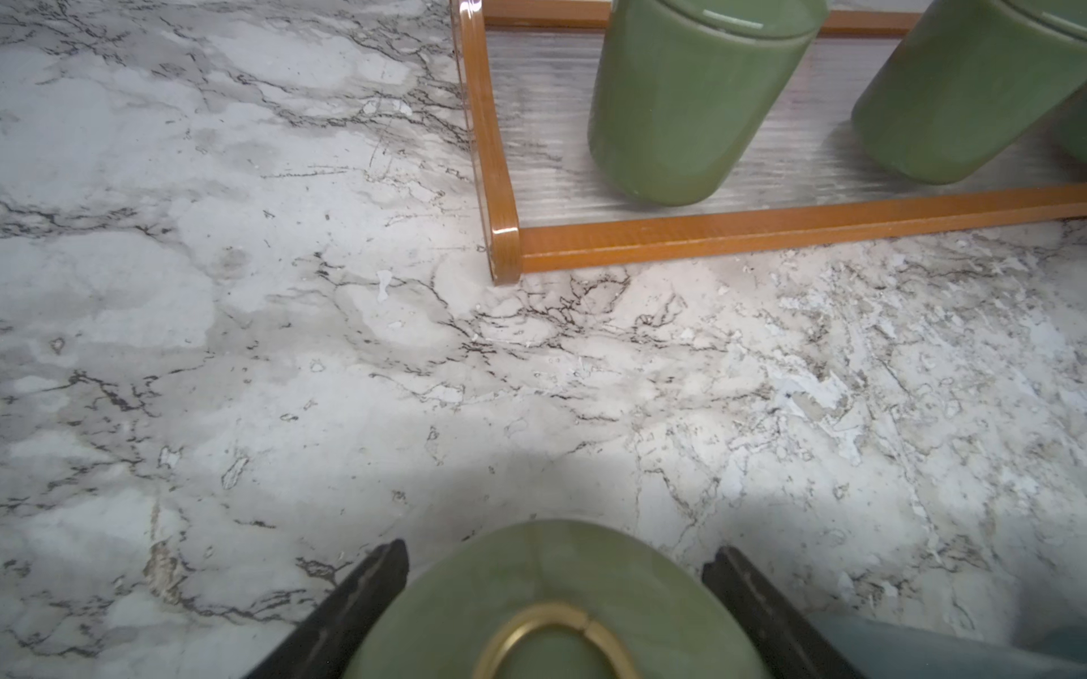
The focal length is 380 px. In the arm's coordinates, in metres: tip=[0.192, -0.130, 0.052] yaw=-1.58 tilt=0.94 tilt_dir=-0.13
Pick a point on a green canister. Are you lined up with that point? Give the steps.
Green canister: at (700, 62)
Going straight down, the gripper lands at: (528, 557)
Offset right in the image ≈ 0.045 m
Offset up in the image ≈ 0.137 m
Image right, in the arm's axes = (cos(yaw), sin(yaw)) = (cos(-1.58), sin(-1.58)) = (-0.009, -1.000)
Image up, in the arm's axes = (-sin(yaw), cos(yaw)) = (1.000, -0.009)
Move = offset right · image right + offset up · image up = 0.045 · (-0.009, -1.000) + 0.137 · (1.000, -0.009) = (0.137, -0.046) m
Target = tip + move = (0.192, -0.130) + (0.137, -0.046) = (0.329, -0.176) m
Length of the move = √(0.137² + (-0.046)²) = 0.145 m
Lined up (within 0.02 m)? 0.145 ≥ 0.02, so no
